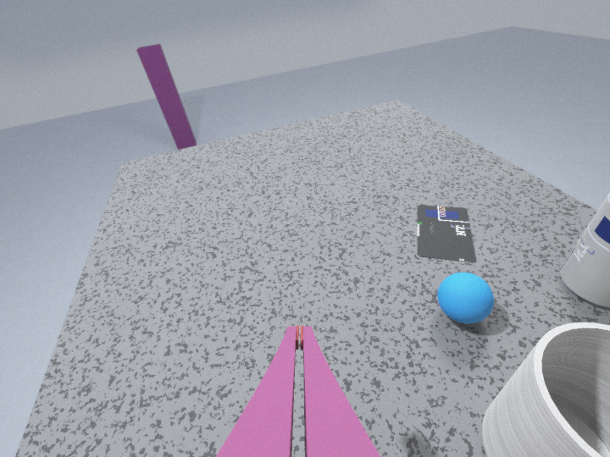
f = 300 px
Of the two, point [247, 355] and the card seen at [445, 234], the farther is the card seen at [445, 234].
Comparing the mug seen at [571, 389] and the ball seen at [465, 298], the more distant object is the ball.
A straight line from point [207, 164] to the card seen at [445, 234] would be 38 centimeters long.
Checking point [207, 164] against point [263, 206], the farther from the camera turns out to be point [207, 164].
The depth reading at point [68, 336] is 28 centimeters.
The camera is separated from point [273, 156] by 51 centimeters.
